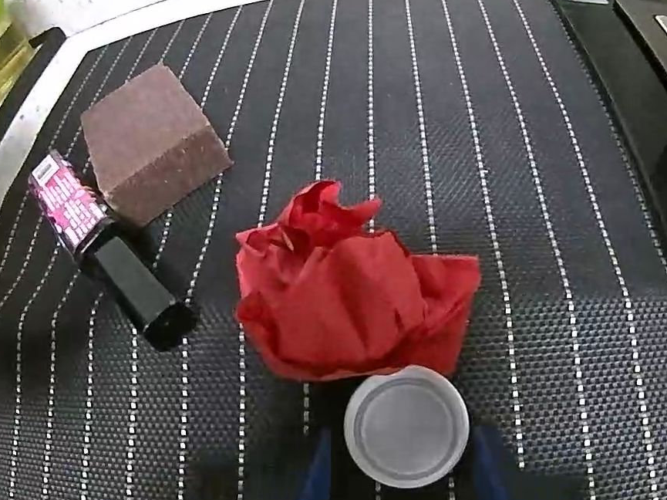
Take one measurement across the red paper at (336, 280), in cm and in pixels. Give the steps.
True span ≈ 6.7 cm
Opposite edges: (238, 280), (480, 280)
Apparent span = 480 - 238 = 242 px
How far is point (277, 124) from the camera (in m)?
0.184
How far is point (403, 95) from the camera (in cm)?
18.5
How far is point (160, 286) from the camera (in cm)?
13.1
